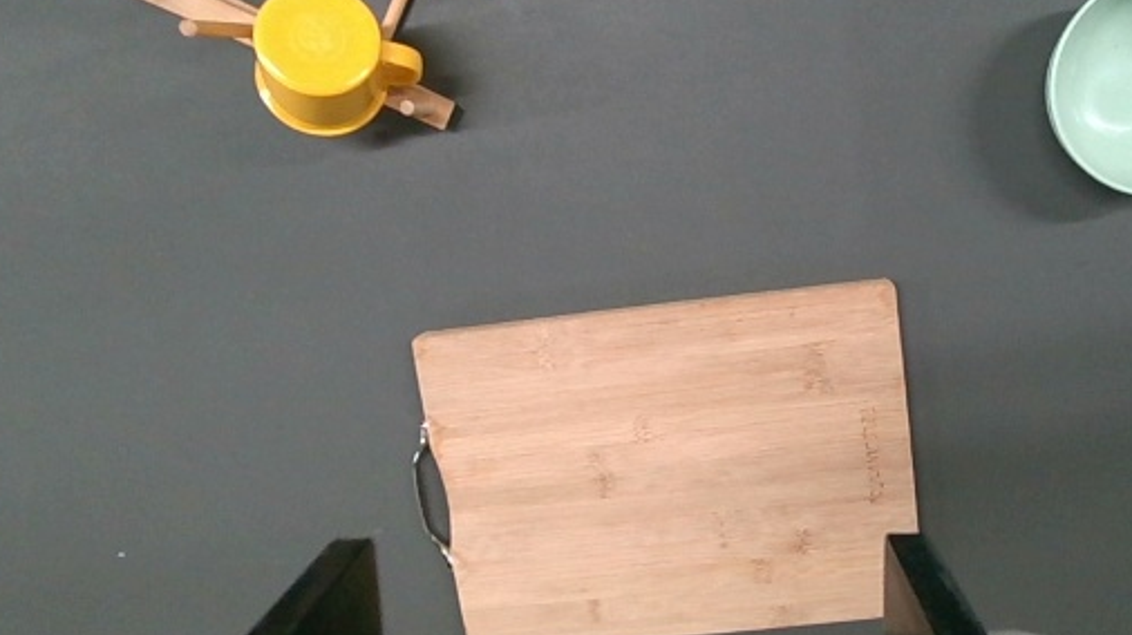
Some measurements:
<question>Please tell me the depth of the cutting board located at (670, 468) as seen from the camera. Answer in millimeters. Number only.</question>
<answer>598</answer>
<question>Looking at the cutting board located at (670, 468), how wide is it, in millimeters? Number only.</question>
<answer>322</answer>
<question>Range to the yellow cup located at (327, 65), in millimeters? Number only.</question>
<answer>477</answer>
